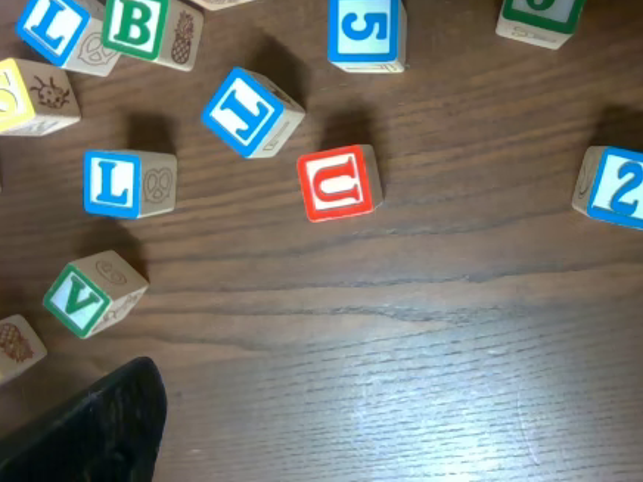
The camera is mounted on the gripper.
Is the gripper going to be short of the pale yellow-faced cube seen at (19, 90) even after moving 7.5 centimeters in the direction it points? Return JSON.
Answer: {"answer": true}
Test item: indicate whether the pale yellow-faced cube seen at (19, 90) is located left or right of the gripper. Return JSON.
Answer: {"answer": "left"}
